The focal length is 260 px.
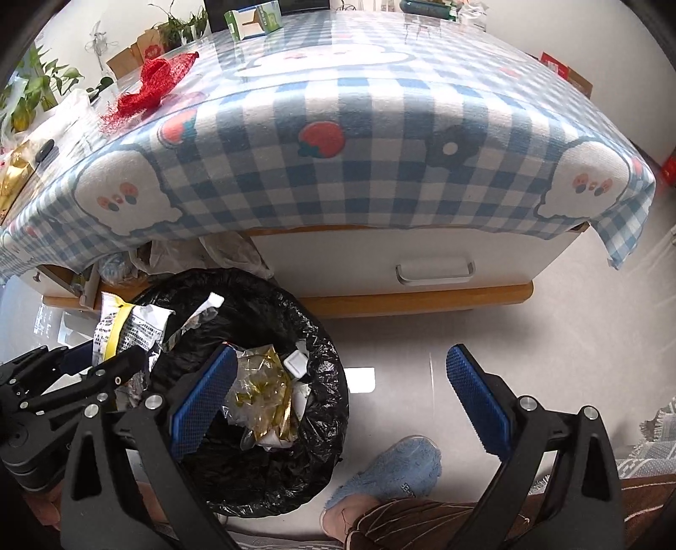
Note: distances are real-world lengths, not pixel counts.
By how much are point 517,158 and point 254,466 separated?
0.430 metres

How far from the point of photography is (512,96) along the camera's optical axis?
0.106 meters

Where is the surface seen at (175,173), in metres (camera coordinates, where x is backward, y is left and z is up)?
(-0.118, 0.097, 0.058)

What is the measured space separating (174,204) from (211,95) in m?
0.074

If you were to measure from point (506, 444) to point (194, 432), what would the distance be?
0.098 metres

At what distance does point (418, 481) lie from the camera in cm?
33.3

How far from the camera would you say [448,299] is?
1.175 feet

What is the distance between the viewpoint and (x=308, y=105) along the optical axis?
98mm

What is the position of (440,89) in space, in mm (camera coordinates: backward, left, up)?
(-99, -47, 93)

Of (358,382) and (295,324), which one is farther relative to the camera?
(358,382)

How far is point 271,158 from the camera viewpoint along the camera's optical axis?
0.119m

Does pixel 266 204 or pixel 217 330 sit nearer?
pixel 266 204

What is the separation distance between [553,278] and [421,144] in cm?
69.5

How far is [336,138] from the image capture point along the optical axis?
0.112 metres

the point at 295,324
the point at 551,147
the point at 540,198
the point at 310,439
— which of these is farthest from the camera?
the point at 295,324

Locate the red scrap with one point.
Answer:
[148, 89]

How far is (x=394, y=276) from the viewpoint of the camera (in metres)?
0.322

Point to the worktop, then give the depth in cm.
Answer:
(380, 127), 10.6 cm

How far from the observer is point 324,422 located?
0.691 ft
